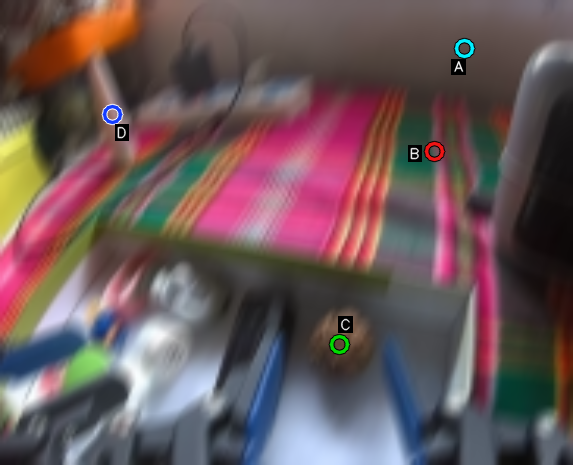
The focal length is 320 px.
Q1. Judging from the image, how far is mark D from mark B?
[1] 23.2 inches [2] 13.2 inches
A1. 2

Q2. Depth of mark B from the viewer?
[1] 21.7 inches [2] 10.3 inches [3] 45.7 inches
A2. 2

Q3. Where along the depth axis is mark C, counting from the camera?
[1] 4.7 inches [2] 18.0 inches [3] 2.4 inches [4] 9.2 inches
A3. 1

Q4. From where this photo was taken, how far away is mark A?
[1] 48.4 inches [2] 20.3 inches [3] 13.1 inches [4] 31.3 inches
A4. 3

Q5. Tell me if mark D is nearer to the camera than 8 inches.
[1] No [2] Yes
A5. 1

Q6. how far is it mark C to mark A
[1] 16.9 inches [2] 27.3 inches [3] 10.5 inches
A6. 1

